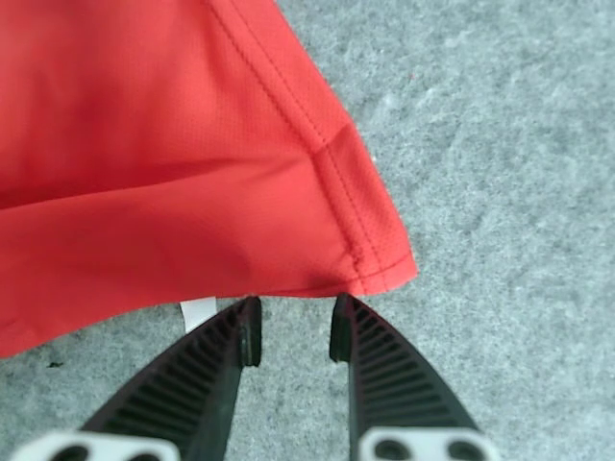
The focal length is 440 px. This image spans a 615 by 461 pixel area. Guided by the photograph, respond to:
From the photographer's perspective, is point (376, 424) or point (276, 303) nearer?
point (376, 424)

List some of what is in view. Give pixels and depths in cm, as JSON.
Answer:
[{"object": "small white tag", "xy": [199, 312], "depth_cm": 15.6}]

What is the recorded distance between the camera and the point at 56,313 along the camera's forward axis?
0.146 metres

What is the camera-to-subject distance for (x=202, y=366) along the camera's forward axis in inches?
3.85

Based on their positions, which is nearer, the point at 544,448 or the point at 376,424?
the point at 376,424

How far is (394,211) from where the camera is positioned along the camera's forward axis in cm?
14.7

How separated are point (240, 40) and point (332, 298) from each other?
9.1 cm

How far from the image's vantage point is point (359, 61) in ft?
0.485

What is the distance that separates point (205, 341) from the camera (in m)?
0.106

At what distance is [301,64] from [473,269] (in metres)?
0.090

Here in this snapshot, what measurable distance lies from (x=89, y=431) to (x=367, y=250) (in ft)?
0.316

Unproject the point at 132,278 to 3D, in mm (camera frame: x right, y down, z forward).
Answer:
(-55, 17, 143)

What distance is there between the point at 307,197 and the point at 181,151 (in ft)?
0.137

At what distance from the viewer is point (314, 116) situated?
132mm

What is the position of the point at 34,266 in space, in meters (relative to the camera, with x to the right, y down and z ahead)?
(-0.086, 0.013, 0.142)

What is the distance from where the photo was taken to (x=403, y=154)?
151 mm

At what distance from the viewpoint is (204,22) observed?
0.136 meters
